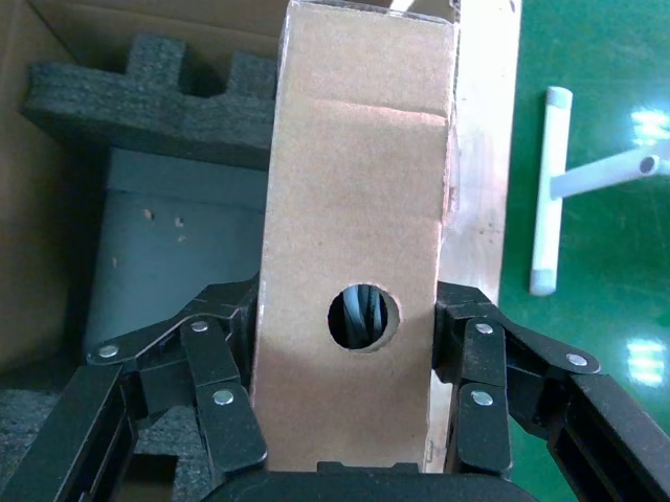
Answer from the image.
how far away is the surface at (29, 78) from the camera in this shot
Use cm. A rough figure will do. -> 37 centimetres
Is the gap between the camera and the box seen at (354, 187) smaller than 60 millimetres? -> no
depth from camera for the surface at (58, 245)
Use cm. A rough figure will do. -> 43 centimetres
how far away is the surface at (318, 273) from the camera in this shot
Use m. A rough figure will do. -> 0.13 metres
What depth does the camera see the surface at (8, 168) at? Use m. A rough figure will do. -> 0.36 metres
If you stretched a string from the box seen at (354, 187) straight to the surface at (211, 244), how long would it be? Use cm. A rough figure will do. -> 32 centimetres
